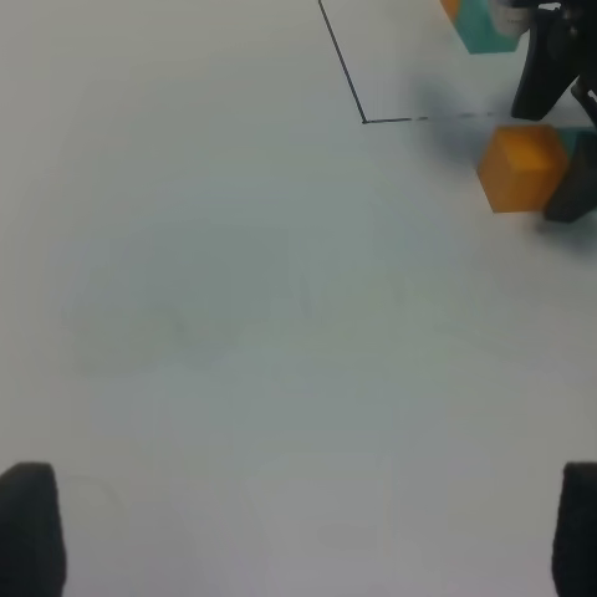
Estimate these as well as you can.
Input: Does the orange cube located at <521, 171> lie left or right of the jaws?
(A) right
(B) left
Output: (A)
Input: What forward distance along the approach axis separates the fingertips from the orange cube located at <521, 171>?
(A) 19.2 cm
(B) 35.9 cm
Output: (B)
